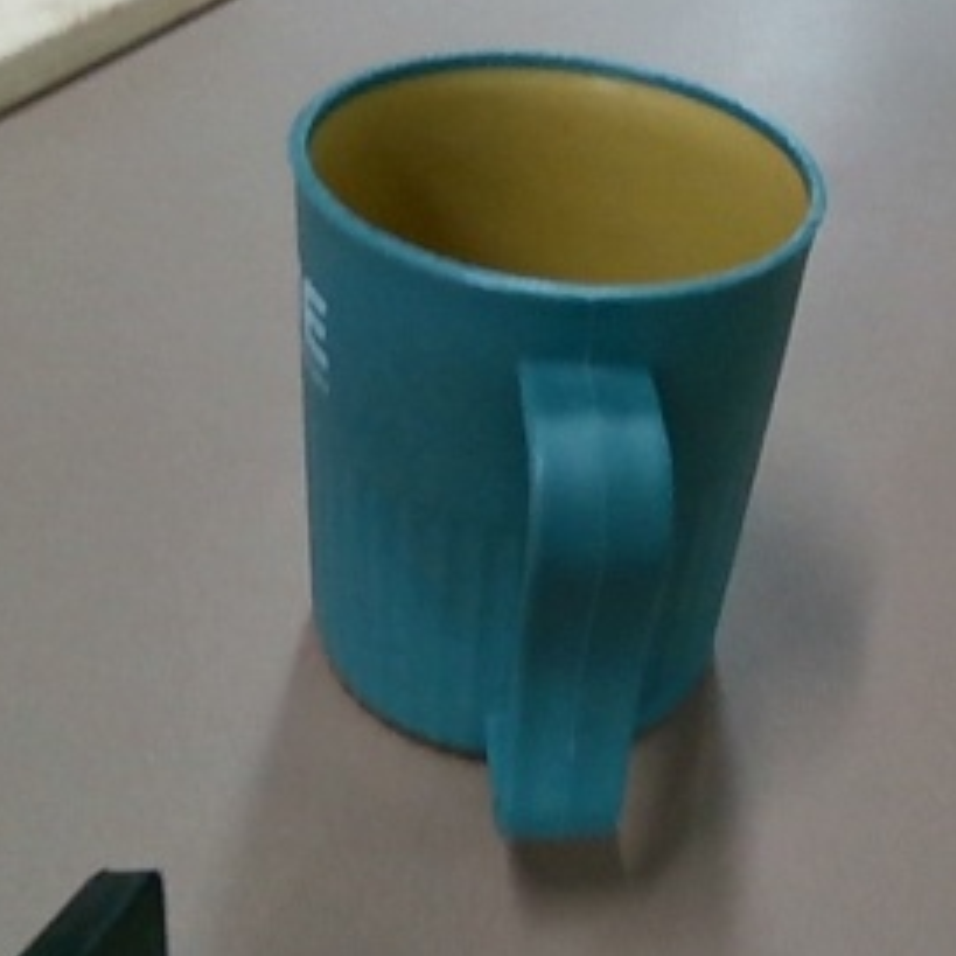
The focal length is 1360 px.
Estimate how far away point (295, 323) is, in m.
0.328
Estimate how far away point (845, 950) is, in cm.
20.7
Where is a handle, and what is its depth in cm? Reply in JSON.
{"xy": [597, 541], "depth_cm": 16.9}
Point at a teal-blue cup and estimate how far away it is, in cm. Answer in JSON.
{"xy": [551, 250], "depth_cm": 24.6}
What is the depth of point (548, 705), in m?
0.185
